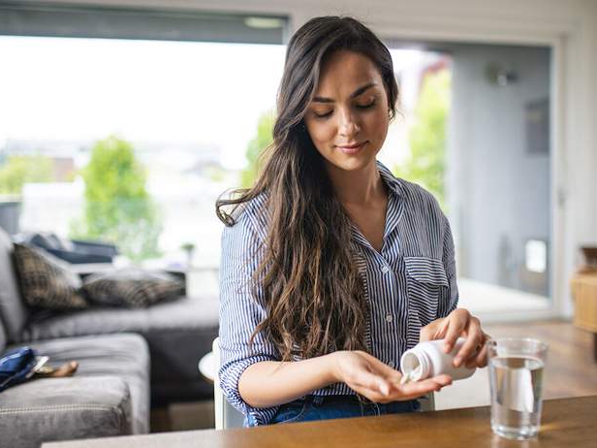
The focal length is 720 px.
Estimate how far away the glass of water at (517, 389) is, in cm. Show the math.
Edge pixels: (517, 337), (517, 439)
Actual size ≈ 11.6 cm
Size in the image = 439 - 337 = 102 px
Depth = focal length * actual size / size in the image = 720 * 11.6 / 102 = 81.9 cm
